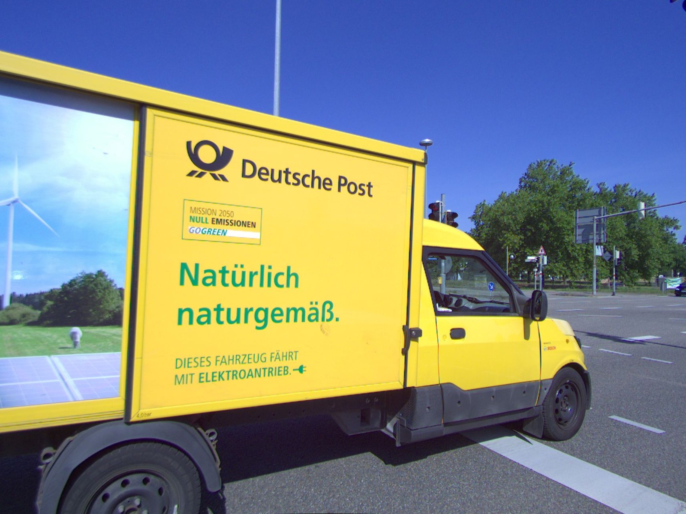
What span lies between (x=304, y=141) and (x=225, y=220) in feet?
2.00

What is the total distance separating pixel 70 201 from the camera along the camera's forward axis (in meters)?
1.80

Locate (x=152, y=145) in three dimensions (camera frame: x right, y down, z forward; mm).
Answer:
(-880, -495, 1925)

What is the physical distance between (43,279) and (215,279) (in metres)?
0.72

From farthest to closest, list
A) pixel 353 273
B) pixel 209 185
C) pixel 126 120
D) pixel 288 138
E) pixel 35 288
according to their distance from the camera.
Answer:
pixel 353 273 → pixel 288 138 → pixel 209 185 → pixel 126 120 → pixel 35 288

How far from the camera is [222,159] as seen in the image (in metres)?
2.13

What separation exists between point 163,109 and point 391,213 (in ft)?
5.43

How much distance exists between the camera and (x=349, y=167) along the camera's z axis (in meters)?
2.51

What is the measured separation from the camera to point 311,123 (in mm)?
2223

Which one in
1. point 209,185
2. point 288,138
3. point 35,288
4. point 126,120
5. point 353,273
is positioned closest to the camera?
point 35,288

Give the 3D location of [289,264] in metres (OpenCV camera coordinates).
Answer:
(-0.30, 0.04, 2.32)

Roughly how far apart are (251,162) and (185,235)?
0.50 m

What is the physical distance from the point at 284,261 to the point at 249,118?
742 mm

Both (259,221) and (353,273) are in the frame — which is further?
(353,273)

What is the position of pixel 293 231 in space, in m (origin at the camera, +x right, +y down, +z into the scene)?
(-0.28, -0.14, 2.34)

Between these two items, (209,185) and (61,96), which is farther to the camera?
(209,185)

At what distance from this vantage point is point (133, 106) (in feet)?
6.17

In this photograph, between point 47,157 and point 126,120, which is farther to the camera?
point 126,120

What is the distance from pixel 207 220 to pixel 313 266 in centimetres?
63

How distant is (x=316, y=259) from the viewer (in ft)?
7.84

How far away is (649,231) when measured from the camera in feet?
186

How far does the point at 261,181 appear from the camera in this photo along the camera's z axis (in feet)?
7.26

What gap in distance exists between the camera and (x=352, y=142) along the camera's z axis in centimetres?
247
